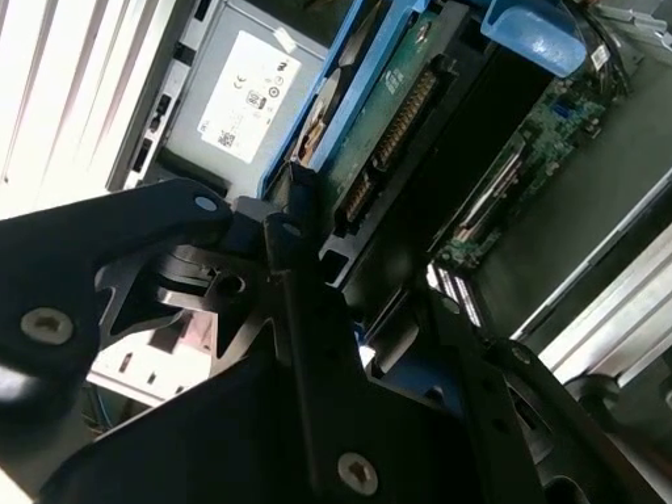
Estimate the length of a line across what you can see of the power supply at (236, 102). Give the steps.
Actual size ≈ 11.3 cm
Endpoints: (203, 170), (278, 19)
Size in pixels = √((278 − 203)² + (170 − 19)²) = 169 px
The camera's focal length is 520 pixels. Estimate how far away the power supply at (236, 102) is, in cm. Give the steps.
Depth = focal length × actual size ÷ size in pixels = 520 × 11.3 ÷ 169 = 34.8 cm
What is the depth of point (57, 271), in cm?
7.7
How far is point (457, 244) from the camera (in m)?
0.551
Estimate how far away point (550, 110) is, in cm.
47.9
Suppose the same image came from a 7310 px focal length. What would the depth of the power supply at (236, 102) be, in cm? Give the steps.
Depth = focal length × actual size ÷ size in pixels = 7310 × 11.3 ÷ 169 = 488.8 cm
